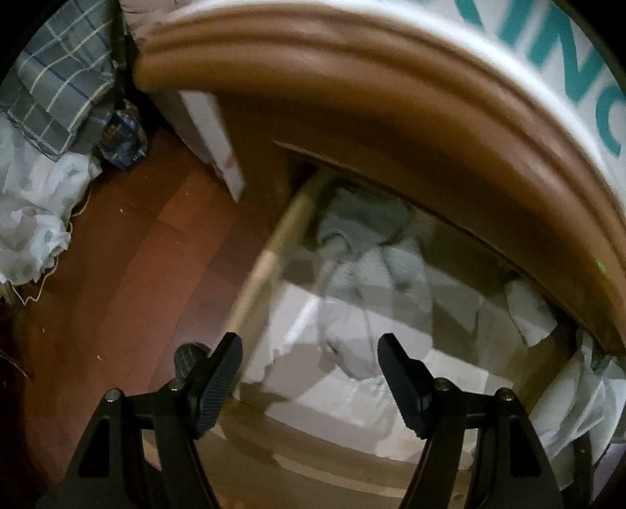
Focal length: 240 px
distance the drawer near (266, 266) to the red-brown wood floor near (117, 274) (mm)	604
camera range to the drawer near (266, 266) (mm)	179
depth at the red-brown wood floor near (117, 274) (mm)	514
